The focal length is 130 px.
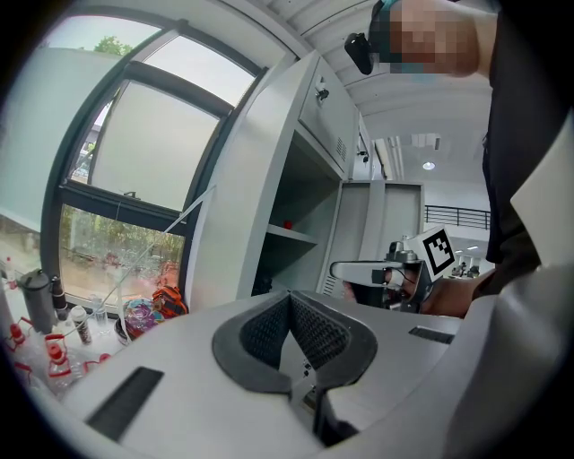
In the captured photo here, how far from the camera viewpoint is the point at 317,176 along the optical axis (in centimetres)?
45.6

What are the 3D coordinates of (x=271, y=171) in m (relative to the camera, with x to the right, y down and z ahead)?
(-0.030, -0.102, 0.234)

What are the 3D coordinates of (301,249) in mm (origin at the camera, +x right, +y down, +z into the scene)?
(53, 83, 507)

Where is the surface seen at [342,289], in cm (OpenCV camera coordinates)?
(16.4, 18.5, 37.2)

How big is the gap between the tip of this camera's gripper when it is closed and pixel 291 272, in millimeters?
425

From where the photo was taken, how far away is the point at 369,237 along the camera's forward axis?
344 mm

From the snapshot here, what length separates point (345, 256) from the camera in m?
0.39

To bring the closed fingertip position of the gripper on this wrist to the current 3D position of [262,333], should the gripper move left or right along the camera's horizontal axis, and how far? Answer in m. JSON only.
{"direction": "left", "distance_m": 0.024}

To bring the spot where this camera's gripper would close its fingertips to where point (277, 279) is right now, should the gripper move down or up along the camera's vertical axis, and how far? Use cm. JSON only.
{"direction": "down", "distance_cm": 16.7}

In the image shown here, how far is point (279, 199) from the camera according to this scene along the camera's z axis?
667mm

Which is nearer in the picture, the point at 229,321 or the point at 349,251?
the point at 229,321

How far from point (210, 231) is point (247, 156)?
264mm

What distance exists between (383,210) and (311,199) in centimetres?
26.7

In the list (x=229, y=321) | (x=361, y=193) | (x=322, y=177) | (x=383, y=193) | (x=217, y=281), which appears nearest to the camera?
(x=229, y=321)

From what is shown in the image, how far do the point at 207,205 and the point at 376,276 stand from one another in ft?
2.35

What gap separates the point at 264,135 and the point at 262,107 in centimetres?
25.2

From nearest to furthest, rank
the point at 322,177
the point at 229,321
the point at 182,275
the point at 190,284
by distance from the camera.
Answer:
the point at 229,321
the point at 322,177
the point at 190,284
the point at 182,275

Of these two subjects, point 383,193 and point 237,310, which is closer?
point 237,310

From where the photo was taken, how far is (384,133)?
1359 millimetres

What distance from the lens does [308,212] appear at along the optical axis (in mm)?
525

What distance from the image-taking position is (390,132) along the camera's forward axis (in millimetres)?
1295

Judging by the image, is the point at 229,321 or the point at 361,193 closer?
the point at 229,321

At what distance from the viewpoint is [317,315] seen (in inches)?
2.89

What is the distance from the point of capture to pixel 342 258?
15.46 inches

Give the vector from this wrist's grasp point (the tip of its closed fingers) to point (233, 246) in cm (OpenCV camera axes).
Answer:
(-11.5, -1.6, 14.5)

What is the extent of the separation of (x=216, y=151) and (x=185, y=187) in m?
0.31
